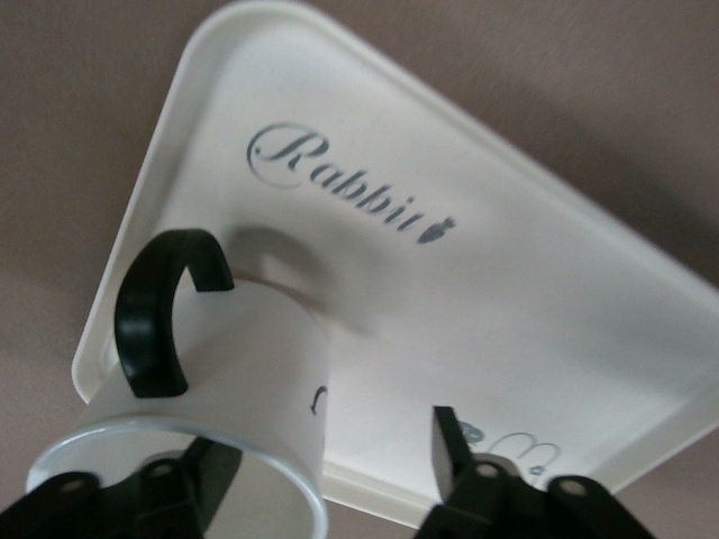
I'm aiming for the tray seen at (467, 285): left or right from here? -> That's right.
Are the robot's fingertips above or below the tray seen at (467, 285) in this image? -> The robot's fingertips appear below the tray seen at (467, 285) in the image.
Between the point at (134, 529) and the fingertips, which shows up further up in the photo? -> In the photo, the fingertips appear further up.
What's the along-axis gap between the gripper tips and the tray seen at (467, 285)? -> It's 1.5 in.
